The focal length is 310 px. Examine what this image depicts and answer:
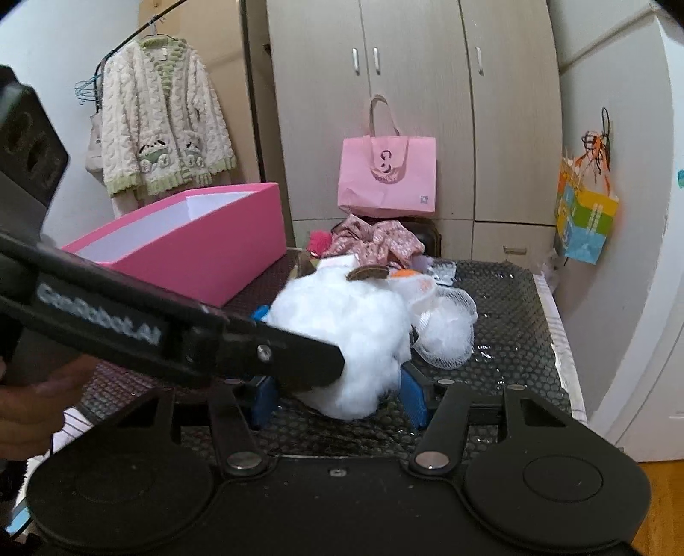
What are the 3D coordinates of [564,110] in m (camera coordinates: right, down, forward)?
(0.831, -0.679, 0.786)

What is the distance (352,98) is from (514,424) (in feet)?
3.73

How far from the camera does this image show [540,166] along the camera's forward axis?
2.929 feet

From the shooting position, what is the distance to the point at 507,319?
11.31 inches

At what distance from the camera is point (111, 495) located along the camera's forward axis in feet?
0.12

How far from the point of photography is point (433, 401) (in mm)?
97

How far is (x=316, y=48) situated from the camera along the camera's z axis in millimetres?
878

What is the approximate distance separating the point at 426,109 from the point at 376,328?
1.05 metres

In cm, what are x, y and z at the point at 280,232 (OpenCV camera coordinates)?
(-8.4, -9.6, 46.3)

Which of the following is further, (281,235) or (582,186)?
(582,186)

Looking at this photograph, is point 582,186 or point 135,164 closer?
point 582,186

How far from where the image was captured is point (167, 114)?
3.027 ft

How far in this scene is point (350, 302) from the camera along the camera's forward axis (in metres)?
0.13

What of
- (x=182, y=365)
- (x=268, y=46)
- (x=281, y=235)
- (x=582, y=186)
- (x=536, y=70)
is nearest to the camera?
(x=182, y=365)

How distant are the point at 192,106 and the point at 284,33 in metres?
0.46

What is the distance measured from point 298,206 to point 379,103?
50.2 centimetres

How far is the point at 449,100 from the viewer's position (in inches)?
34.41

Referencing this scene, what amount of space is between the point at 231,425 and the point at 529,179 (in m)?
1.20

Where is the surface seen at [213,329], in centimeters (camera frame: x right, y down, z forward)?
(-3.1, 0.8, 7.7)

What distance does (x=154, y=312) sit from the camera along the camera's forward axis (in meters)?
0.07

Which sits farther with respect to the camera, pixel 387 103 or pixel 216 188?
pixel 387 103

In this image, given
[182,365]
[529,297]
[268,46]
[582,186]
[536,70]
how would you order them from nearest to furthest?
1. [182,365]
2. [529,297]
3. [582,186]
4. [536,70]
5. [268,46]

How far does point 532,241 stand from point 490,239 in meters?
0.17
